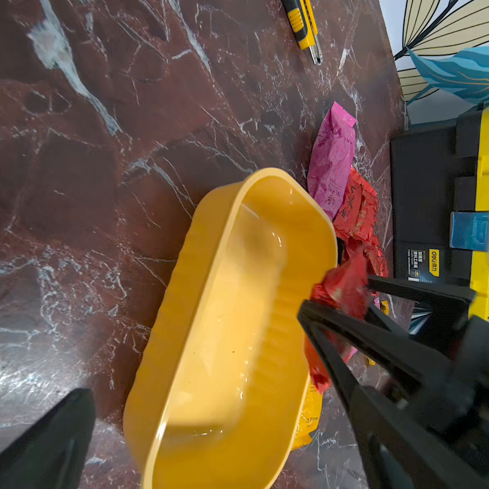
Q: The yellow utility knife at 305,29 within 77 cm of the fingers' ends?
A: yes
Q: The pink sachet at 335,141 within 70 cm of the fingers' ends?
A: yes
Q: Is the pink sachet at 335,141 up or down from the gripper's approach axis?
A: up
